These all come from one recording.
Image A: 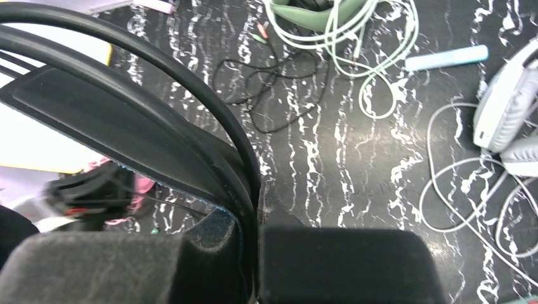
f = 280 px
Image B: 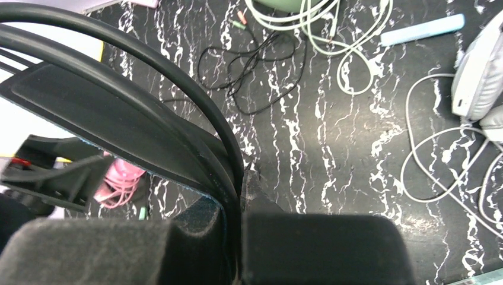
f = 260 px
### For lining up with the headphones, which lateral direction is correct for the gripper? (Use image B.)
Right

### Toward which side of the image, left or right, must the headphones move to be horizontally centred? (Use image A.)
Left

